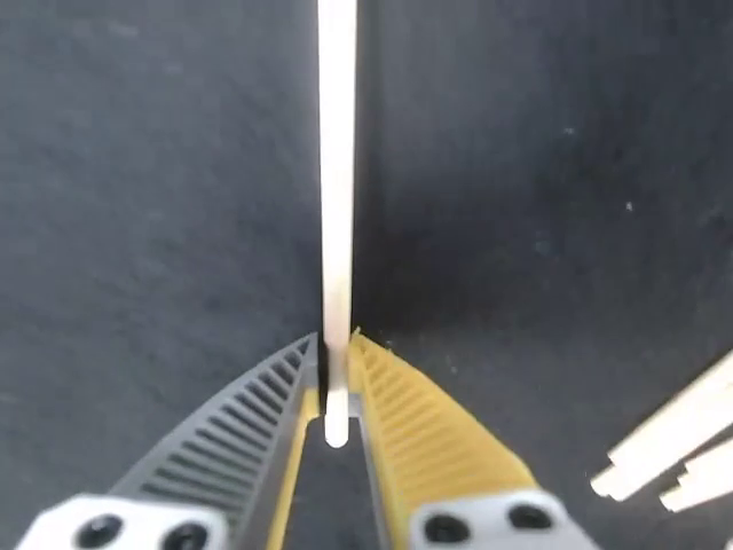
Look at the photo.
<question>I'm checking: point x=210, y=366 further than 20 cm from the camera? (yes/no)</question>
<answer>No.</answer>
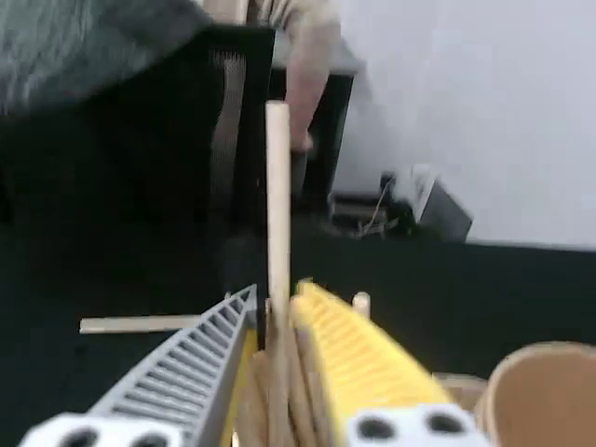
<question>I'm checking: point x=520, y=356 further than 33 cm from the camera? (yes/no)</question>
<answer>No.</answer>
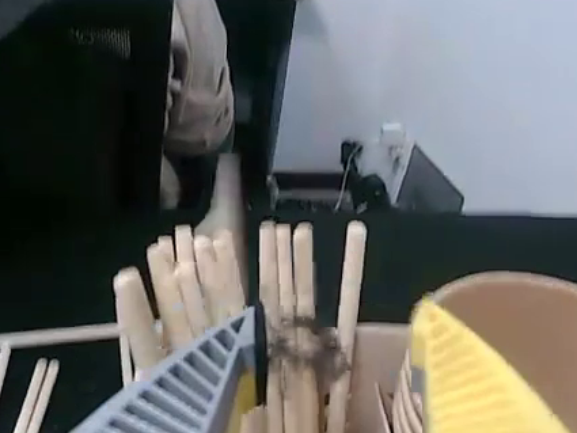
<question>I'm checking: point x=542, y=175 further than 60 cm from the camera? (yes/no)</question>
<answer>Yes.</answer>
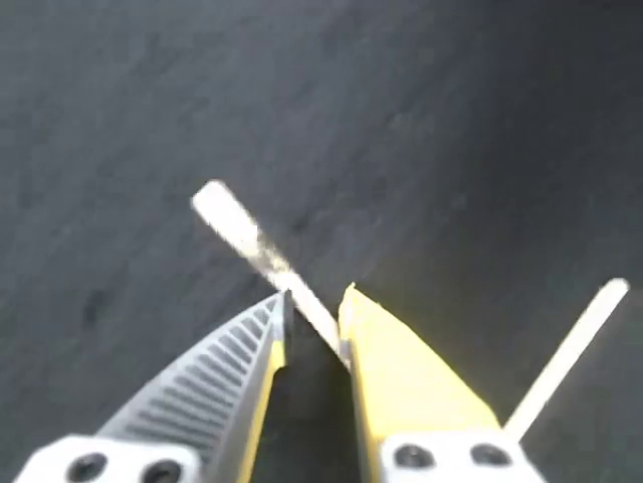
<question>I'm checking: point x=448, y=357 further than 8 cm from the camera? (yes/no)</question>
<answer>Yes.</answer>
